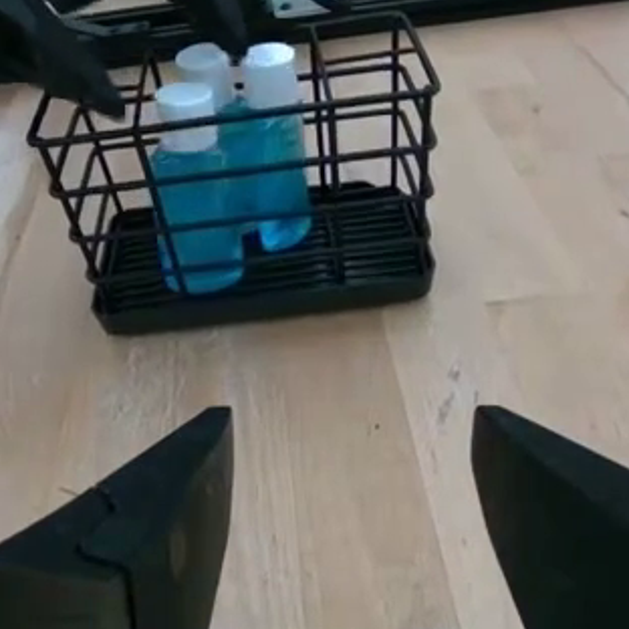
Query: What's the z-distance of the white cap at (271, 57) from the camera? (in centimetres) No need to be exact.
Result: 26 centimetres.
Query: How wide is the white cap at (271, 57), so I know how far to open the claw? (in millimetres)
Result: 20 millimetres.
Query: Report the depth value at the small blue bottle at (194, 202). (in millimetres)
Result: 258 millimetres.
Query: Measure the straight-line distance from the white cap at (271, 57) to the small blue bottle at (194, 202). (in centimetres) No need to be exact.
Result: 7 centimetres.
